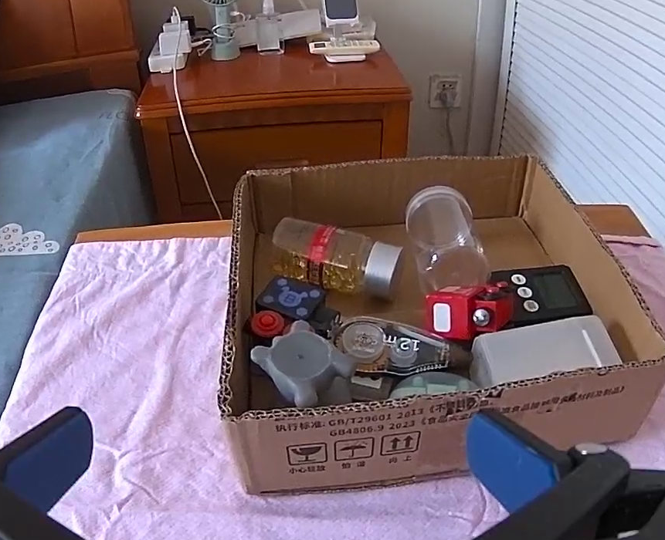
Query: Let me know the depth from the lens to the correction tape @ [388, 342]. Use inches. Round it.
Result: 13
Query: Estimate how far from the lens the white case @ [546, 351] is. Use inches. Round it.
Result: 12
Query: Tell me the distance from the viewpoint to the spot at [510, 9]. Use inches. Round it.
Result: 47
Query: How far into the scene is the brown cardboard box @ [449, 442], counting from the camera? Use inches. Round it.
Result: 11
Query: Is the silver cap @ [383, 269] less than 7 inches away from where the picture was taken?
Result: No
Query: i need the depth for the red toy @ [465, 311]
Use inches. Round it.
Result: 13
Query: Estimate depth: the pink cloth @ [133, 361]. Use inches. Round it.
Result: 15
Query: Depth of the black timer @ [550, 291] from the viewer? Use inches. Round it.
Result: 15
